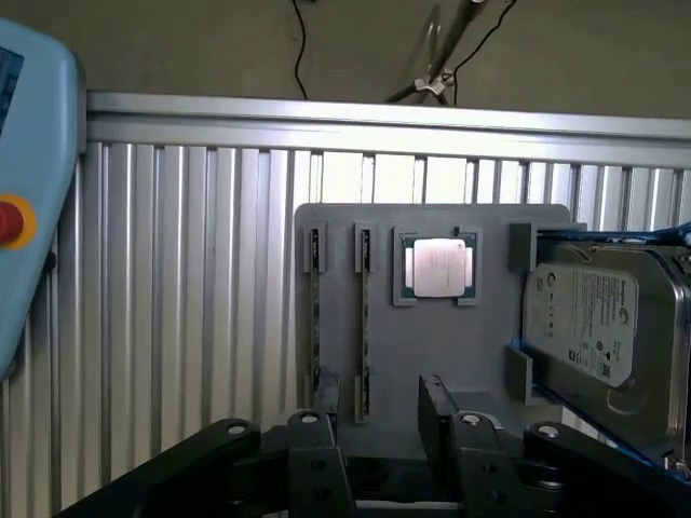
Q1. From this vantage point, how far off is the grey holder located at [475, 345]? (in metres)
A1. 0.325 metres.

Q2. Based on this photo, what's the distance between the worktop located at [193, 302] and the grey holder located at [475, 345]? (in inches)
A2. 8.6 inches.

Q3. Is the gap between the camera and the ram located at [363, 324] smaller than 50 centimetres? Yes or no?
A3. Yes.

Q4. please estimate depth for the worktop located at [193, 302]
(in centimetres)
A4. 32.6 centimetres.

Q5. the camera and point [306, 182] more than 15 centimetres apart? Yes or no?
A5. Yes.

